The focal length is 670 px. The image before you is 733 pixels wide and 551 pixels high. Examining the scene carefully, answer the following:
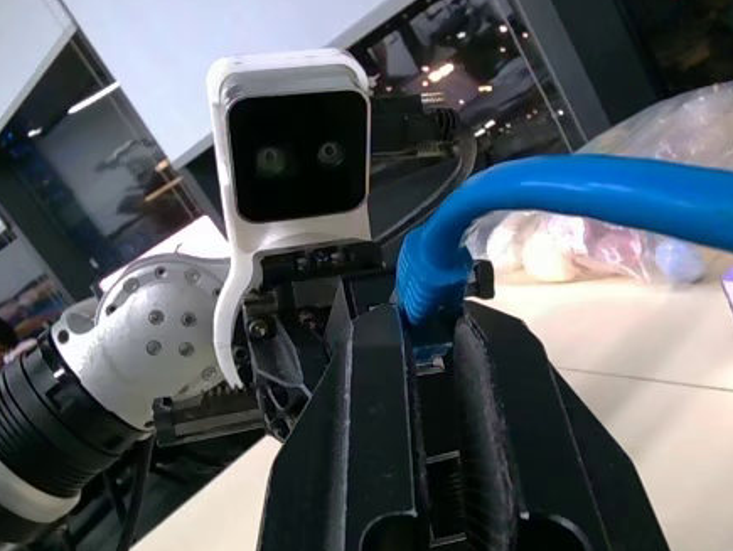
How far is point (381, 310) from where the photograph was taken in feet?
0.294

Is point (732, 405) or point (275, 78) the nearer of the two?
point (275, 78)

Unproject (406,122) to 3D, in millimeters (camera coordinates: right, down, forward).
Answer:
(12, -47, 205)

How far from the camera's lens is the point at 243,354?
0.669 ft

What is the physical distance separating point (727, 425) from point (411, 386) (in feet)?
1.054

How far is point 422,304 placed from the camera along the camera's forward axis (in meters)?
0.087

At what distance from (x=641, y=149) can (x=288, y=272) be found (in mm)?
492

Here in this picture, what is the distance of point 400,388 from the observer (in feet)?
0.237

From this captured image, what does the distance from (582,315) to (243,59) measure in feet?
1.273

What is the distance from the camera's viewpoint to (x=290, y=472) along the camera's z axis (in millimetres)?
66

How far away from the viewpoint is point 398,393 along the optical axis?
0.234ft

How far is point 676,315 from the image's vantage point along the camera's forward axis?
44.0 cm

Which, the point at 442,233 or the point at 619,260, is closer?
the point at 442,233

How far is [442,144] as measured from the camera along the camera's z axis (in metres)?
0.212

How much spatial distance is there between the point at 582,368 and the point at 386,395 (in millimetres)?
409

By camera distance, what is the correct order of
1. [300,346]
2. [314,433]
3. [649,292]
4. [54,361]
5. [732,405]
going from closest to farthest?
[314,433] < [300,346] < [54,361] < [732,405] < [649,292]

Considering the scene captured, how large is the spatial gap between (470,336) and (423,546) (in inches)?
1.21

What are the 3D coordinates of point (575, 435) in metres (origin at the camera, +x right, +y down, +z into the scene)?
(0.021, 0.016, 0.067)

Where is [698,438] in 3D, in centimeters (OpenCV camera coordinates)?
(17.0, 8.4, 33.6)

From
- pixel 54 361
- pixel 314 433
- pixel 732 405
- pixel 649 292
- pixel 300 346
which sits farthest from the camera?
pixel 649 292

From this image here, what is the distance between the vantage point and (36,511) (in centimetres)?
24.7

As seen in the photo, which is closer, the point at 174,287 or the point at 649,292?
the point at 174,287
